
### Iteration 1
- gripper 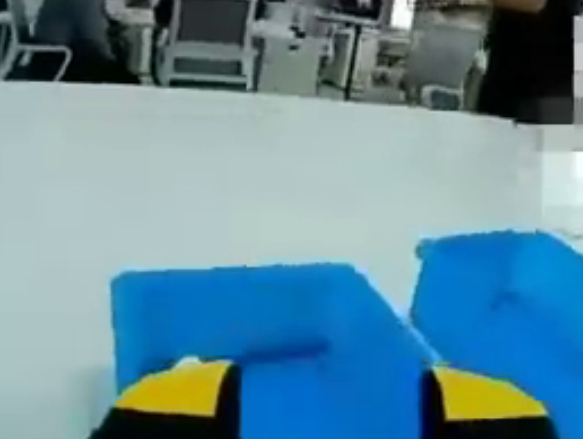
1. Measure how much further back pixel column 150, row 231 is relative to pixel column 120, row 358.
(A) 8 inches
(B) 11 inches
A

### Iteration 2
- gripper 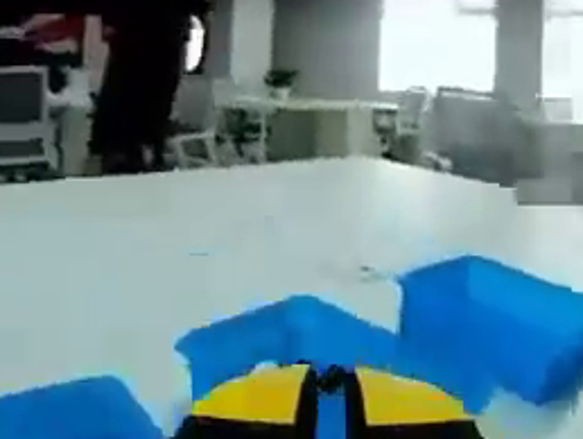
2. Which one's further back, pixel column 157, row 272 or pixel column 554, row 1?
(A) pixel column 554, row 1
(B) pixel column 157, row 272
A
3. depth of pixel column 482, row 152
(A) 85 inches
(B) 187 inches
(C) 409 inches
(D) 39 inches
A
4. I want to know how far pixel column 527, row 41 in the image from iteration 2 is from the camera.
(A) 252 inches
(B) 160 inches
B
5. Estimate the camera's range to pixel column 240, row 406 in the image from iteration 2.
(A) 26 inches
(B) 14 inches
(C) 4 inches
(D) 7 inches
C
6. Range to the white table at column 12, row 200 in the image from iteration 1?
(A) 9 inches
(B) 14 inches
B
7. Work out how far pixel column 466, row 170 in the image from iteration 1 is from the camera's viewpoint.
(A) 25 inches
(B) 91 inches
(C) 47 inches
A
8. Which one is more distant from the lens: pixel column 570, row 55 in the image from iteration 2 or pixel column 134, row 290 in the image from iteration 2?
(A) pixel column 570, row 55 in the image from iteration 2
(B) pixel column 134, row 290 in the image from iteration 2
A
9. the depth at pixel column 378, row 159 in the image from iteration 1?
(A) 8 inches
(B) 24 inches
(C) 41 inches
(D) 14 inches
B
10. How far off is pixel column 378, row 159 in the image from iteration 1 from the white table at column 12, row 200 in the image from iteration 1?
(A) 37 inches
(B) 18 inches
B
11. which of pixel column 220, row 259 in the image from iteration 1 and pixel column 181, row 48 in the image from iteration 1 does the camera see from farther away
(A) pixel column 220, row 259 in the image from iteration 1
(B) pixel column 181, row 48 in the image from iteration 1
B
